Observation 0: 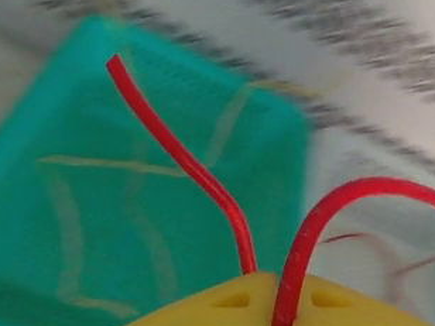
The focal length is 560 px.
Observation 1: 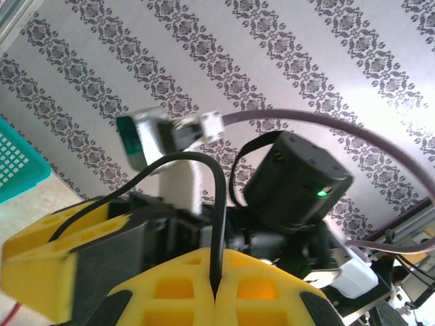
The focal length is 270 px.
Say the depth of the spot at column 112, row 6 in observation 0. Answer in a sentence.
Its depth is about 630 millimeters.
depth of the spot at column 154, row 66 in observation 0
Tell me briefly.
Estimated at 597 millimeters.
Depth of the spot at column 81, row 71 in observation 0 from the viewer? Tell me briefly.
559 millimeters, roughly.
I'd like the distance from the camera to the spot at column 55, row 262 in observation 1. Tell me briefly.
About 119 millimeters.
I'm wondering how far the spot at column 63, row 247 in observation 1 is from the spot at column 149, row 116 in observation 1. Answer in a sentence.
They're about 87 millimeters apart.
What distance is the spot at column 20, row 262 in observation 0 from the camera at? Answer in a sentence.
The spot at column 20, row 262 in observation 0 sits about 482 millimeters away.
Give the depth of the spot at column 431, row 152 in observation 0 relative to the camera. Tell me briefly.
Looks like 673 millimeters.
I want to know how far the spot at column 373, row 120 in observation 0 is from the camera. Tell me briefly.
Roughly 660 millimeters from the viewpoint.
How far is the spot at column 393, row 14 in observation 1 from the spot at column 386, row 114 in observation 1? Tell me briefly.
Roughly 213 millimeters.
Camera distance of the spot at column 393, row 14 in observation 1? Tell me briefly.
About 569 millimeters.
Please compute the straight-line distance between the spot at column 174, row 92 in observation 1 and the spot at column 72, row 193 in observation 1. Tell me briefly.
Around 360 millimeters.
